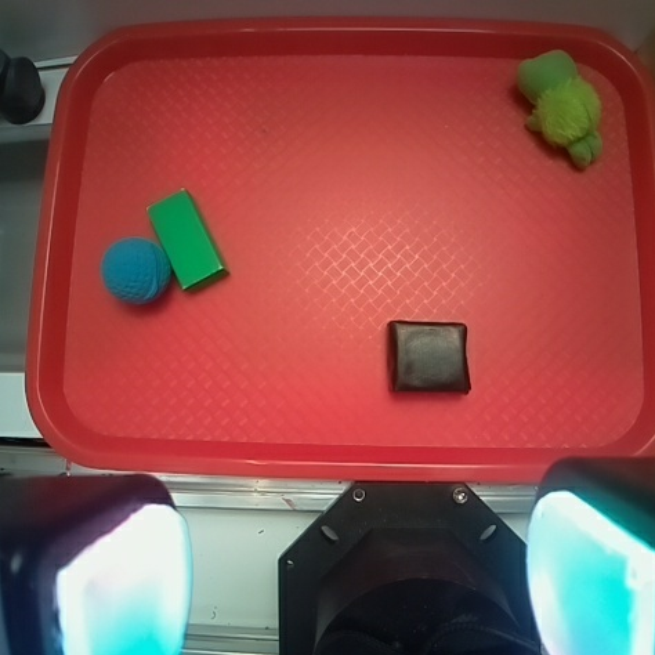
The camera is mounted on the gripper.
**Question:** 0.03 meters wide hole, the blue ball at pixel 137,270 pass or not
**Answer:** no

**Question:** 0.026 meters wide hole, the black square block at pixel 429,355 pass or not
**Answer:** no

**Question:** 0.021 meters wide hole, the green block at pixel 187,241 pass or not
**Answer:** no

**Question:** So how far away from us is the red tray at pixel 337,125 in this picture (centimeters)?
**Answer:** 31.8 centimeters

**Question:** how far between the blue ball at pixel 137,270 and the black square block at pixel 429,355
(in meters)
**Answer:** 0.193 meters

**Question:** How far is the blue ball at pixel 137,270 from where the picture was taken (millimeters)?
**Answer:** 288 millimeters

